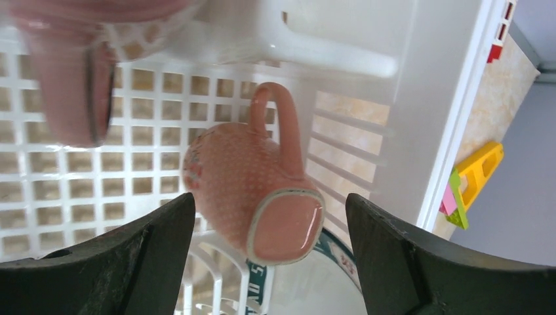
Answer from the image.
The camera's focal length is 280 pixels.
Turning the image 90 degrees counterclockwise, in which half would the pink mug land, bottom or top?
(A) bottom
(B) top
(A) bottom
Poking the pink mug so it moves toward the image's vertical centre line: left or right side?
(A) right
(B) left
(B) left
